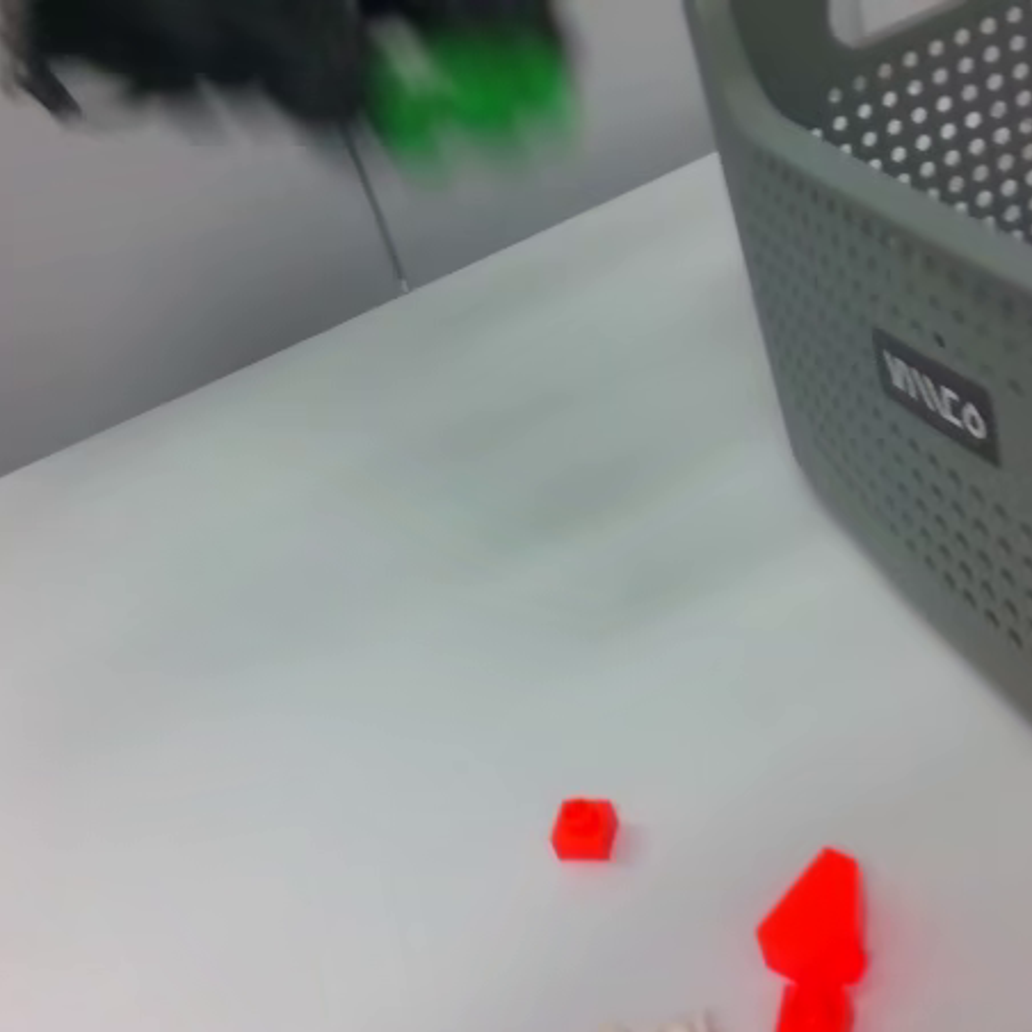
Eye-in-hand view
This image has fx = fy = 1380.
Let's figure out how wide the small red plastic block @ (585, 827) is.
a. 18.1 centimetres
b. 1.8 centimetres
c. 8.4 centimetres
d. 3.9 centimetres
b.
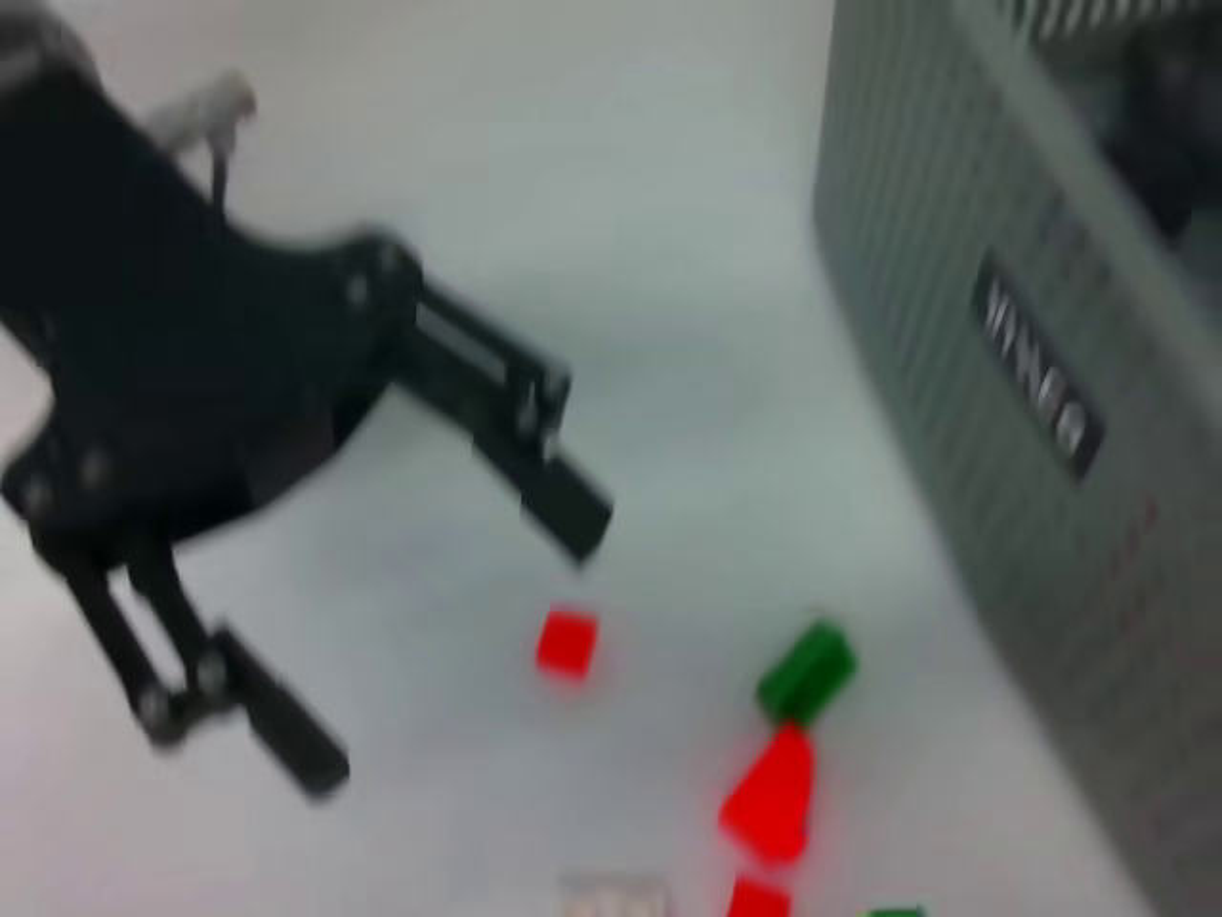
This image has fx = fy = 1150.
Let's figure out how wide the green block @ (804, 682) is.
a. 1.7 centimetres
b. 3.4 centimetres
a.
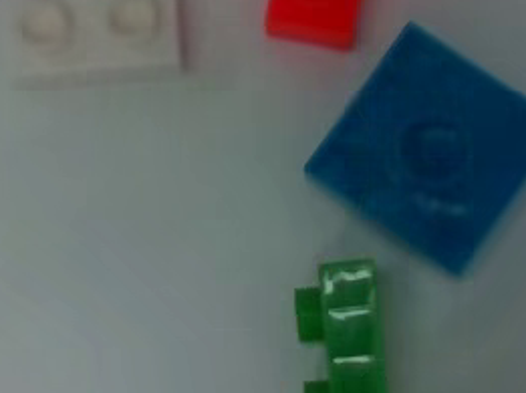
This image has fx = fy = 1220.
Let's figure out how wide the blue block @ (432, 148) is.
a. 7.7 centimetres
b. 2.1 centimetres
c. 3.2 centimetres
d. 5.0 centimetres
c.
